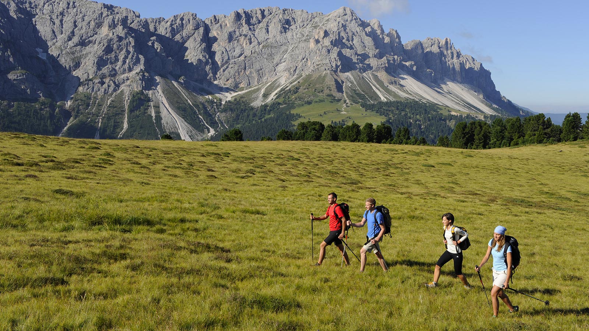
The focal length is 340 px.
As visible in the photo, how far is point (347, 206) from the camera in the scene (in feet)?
46.6

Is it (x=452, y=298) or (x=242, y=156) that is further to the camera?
(x=242, y=156)

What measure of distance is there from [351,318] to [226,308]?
3.41 meters

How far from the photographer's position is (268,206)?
26094 millimetres

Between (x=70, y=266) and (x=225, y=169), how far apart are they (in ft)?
111

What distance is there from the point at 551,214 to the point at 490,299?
26.5 meters

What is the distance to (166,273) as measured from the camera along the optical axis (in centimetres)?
1130

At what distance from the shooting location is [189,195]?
26.8 metres

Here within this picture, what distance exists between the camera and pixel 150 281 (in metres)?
10.5

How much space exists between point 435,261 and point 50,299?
1532 centimetres

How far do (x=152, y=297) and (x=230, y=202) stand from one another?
16.6m

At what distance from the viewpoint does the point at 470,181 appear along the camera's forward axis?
51188 millimetres

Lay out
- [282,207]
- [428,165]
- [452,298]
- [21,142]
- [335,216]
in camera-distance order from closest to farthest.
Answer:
1. [452,298]
2. [335,216]
3. [282,207]
4. [21,142]
5. [428,165]

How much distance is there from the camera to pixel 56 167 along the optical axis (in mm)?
31719

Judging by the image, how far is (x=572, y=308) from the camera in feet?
38.8

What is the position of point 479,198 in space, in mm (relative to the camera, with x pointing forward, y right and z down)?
(38875, 21033, 3746)

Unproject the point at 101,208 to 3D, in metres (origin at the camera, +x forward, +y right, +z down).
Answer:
(18.80, -10.59, 2.36)

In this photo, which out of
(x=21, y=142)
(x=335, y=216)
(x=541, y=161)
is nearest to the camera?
(x=335, y=216)

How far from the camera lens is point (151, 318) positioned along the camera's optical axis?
828cm

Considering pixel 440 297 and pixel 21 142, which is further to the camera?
pixel 21 142

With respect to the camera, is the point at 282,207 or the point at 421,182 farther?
the point at 421,182

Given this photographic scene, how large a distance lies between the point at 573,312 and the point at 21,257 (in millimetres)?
18264

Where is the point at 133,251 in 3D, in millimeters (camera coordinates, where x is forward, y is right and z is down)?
(13094, -6154, 3292)
